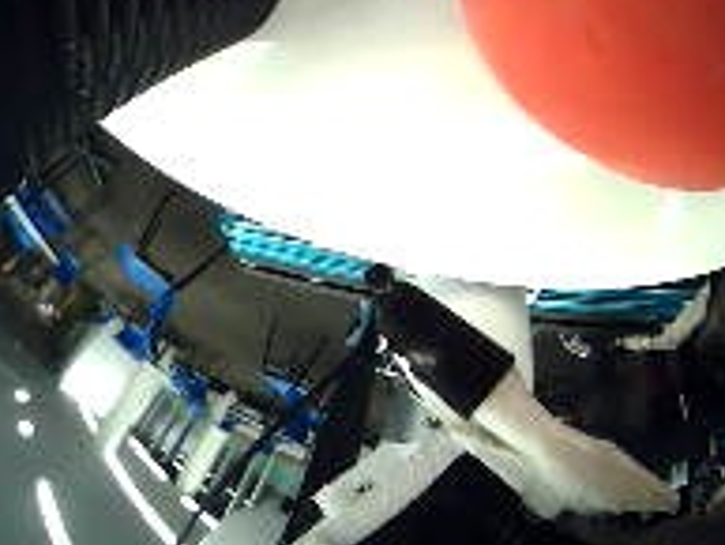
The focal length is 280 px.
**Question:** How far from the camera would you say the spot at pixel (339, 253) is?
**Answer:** 30.7 cm

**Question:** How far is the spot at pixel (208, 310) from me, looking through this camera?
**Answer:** 267.3 cm

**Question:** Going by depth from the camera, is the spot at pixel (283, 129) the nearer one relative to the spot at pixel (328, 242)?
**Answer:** yes

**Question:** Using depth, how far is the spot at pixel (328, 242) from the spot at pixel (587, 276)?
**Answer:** 18.5 cm

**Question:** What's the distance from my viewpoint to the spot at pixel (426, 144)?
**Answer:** 13.0 cm

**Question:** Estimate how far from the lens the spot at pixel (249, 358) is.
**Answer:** 342.2 cm

